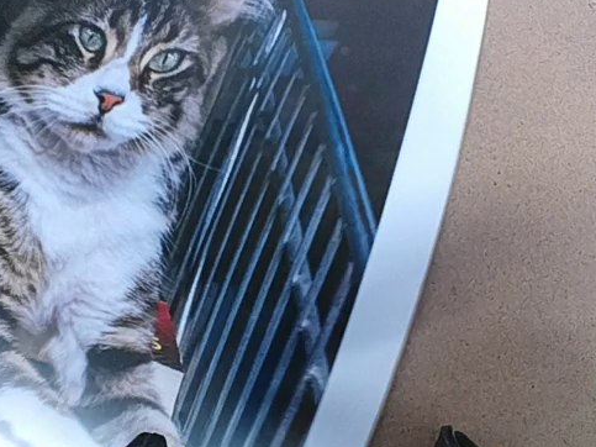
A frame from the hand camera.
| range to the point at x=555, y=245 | 9.7 cm |
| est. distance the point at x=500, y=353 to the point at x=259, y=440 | 7.2 cm |
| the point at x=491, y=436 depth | 9.2 cm |
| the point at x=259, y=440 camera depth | 11.2 cm |
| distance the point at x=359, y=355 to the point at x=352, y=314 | 1.1 cm |
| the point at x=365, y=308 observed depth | 11.1 cm |
